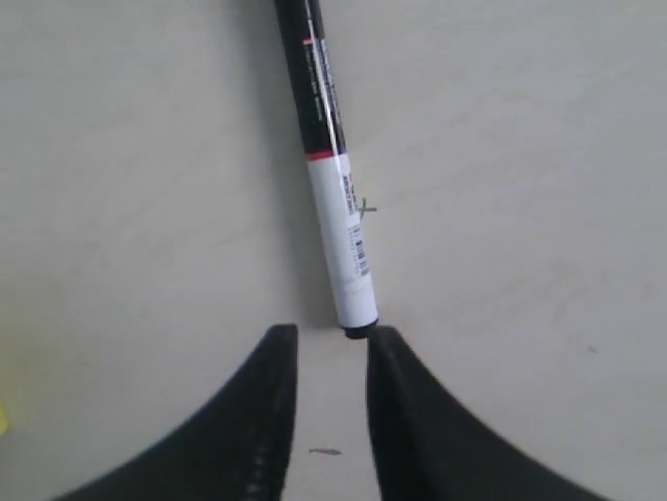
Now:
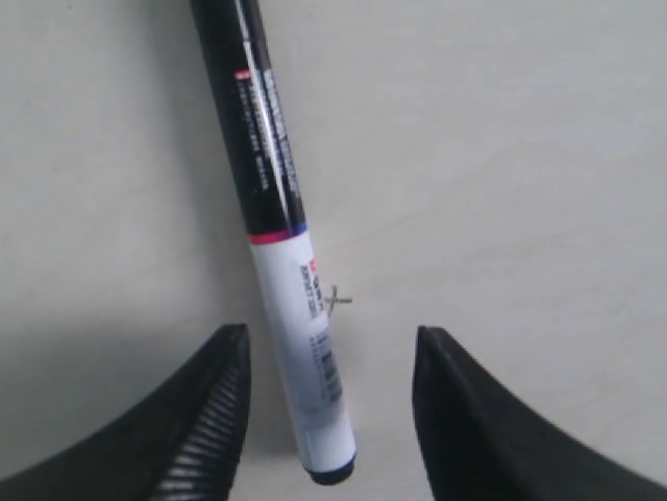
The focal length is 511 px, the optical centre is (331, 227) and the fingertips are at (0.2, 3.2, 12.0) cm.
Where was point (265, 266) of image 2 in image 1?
[316, 176]
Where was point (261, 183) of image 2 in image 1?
[317, 115]
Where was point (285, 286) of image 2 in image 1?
[330, 190]
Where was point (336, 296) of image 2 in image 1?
[365, 206]
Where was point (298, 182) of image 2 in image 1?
[341, 117]
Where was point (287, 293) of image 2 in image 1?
[332, 196]
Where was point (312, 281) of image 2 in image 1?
[349, 187]
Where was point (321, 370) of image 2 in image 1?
[355, 251]
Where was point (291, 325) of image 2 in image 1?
[334, 218]
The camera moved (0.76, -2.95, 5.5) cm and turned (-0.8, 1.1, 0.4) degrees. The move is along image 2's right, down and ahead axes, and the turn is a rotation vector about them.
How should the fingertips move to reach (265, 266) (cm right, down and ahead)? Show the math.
Same point in image 1: (316, 176)
Lens distortion: small
With the camera's turn undone = (316, 176) rotated by (0.8, -1.1, -0.4) degrees = (306, 169)
Parallax in y = 169 - 266 = -97 px
Pixels from centre = 169 - 227 = -58 px
Depth = (focal length * move down - pixels from centre * move ahead) / parallax = (511 * (-2.95) - (-58) * 5.5) / (-97) = (-1507.45 - (-319)) / (-97) = -1188.45 / (-97) = 12.3 cm
Right of the camera = (x - centre x) * depth / focal length = (265 - 331) * 12.3 / 511 = -1.6 cm
Down from the camera = (y - centre y) * depth / focal length = (266 - 227) * 12.3 / 511 = 0.9 cm
From the fingertips = (right, down, depth) - fingertips = (-1.6, 0.9, 12.3) - (0.2, 3.2, 12.0) = (-1.8, -2.3, 0.3) cm
Between the fingers? no
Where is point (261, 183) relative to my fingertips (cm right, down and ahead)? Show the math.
Same point in image 1: (317, 115)
Lens distortion: small
With the camera's turn undone = (317, 115) rotated by (0.8, -1.1, -0.4) degrees = (306, 108)
Parallax in y = 108 - 183 = -75 px
Pixels from centre = 108 - 227 = -119 px
Depth = (focal length * move down - pixels from centre * move ahead) / parallax = (511 * (-2.95) - (-119) * 5.5) / (-75) = (-1507.45 - (-654.5)) / (-75) = -852.95 / (-75) = 11.4 cm
Right of the camera = (x - centre x) * depth / focal length = (261 - 331) * 11.4 / 511 = -1.6 cm
Down from the camera = (y - centre y) * depth / focal length = (183 - 227) * 11.4 / 511 = -1.0 cm
From the fingertips = (right, down, depth) - fingertips = (-1.6, -1.0, 11.4) - (0.2, 3.2, 12.0) = (-1.8, -4.2, -0.6) cm
Between the fingers? no
